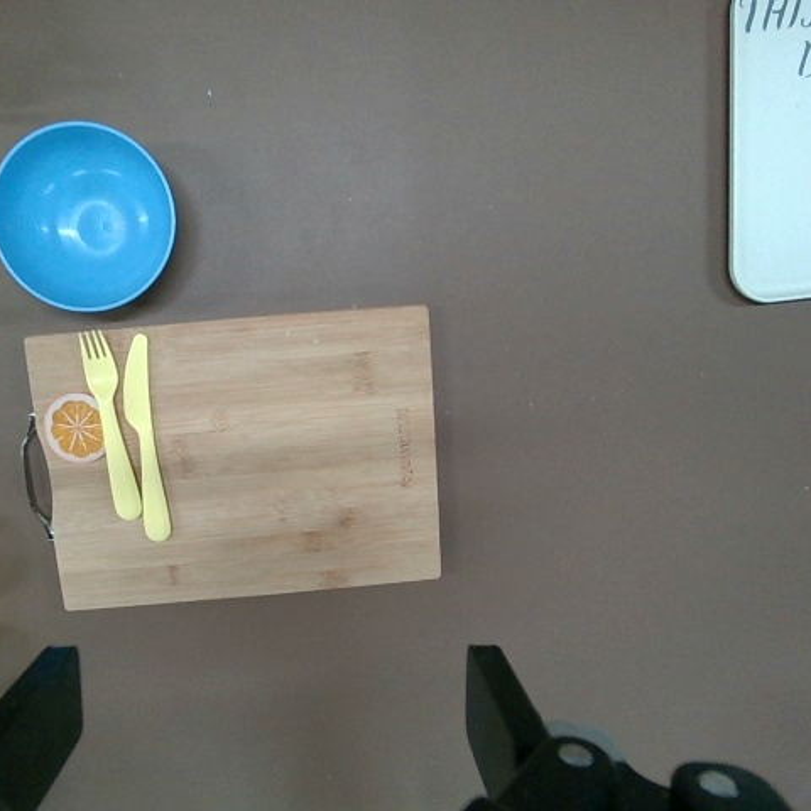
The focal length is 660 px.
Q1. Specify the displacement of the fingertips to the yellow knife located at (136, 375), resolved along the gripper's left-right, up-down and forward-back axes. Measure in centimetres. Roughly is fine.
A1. Left 14 cm, then up 6 cm, then forward 37 cm.

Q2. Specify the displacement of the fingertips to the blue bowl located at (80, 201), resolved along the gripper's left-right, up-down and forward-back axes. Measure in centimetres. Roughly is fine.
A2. Left 17 cm, then up 20 cm, then forward 36 cm.

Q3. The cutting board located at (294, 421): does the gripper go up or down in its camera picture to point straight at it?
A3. Up.

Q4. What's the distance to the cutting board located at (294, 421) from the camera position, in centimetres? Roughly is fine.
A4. About 54 cm.

